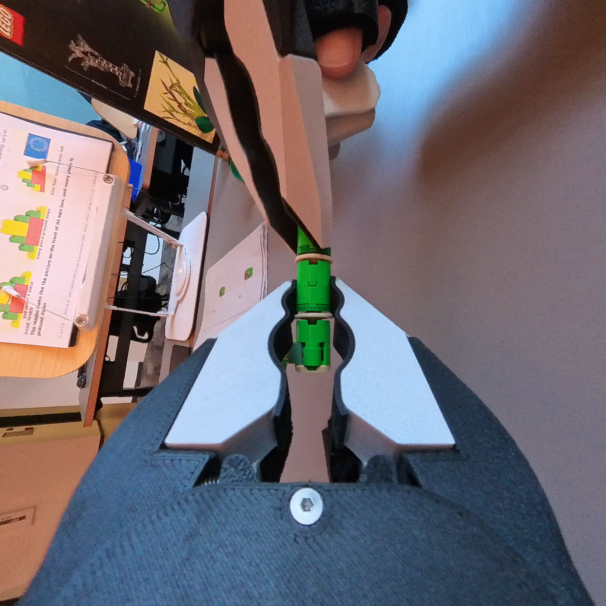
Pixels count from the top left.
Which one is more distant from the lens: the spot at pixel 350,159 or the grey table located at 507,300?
The spot at pixel 350,159.
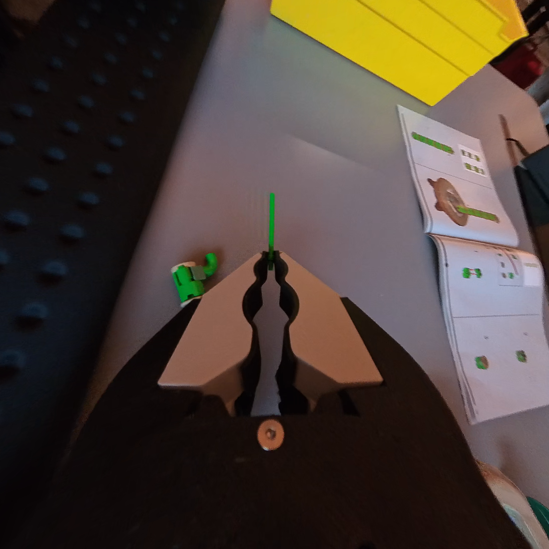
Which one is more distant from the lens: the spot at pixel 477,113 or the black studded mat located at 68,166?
The spot at pixel 477,113.
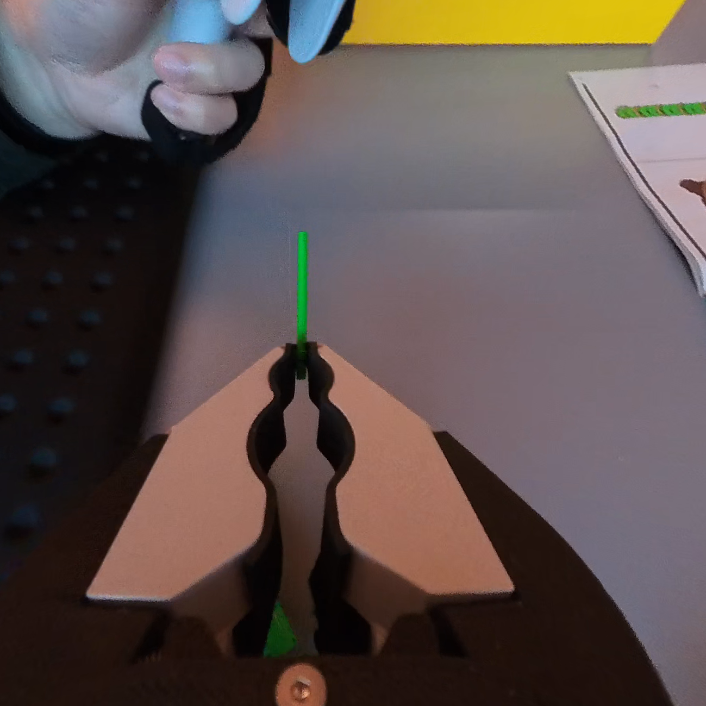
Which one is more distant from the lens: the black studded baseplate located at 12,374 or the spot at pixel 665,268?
The spot at pixel 665,268.
